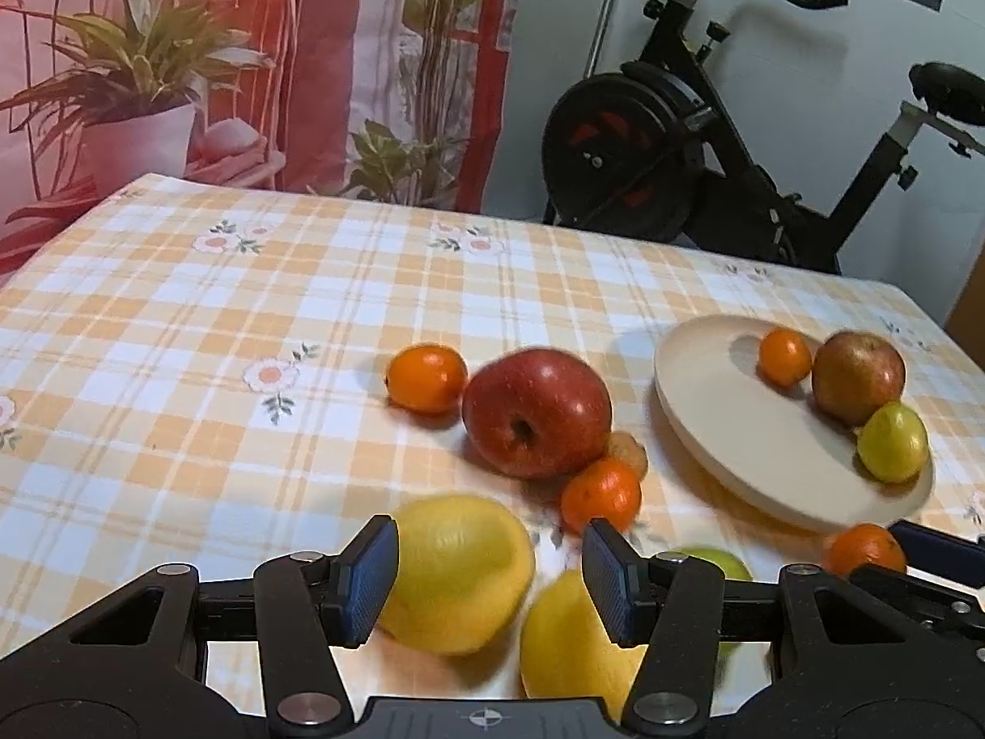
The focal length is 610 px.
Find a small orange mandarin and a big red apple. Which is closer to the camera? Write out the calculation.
Small orange mandarin: at (424, 376), depth: about 29.5 cm
Big red apple: at (537, 409), depth: about 25.4 cm
Comparison: 25.4 < 29.5
Answer: big red apple
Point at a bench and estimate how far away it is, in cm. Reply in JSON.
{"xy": [175, 341], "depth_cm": 32.3}
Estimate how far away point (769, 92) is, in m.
1.295
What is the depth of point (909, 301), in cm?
59.4
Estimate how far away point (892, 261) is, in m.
1.224
